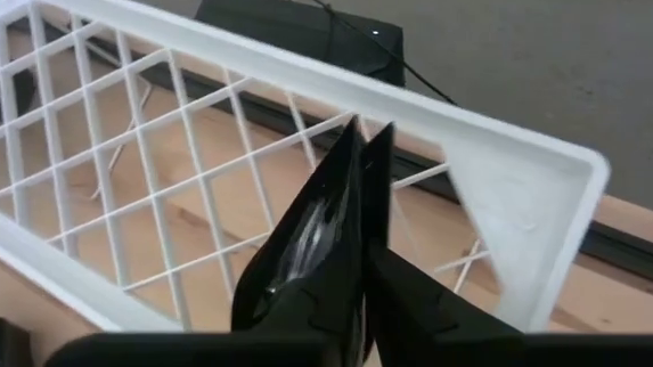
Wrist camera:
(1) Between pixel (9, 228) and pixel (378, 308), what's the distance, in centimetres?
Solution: 19.5 centimetres
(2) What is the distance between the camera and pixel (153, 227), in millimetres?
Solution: 346 millimetres
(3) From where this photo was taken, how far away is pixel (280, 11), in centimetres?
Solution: 80.5 centimetres
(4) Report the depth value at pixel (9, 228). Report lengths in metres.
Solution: 0.182 metres
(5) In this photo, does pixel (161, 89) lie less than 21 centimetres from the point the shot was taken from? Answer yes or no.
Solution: no
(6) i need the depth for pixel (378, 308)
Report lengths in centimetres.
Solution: 9.0 centimetres
